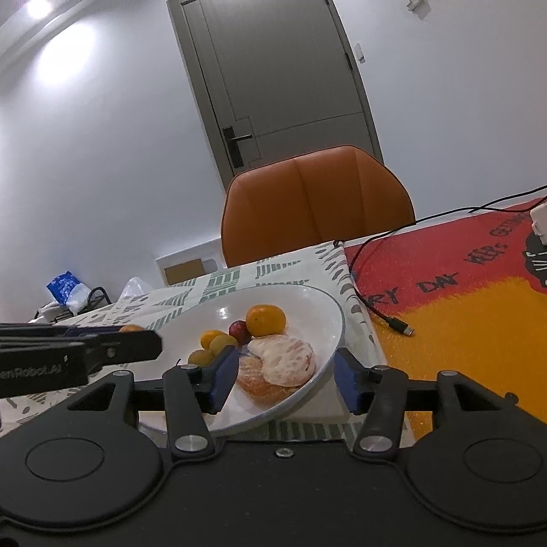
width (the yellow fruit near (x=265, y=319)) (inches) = 1.5
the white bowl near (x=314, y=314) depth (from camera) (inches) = 11.3
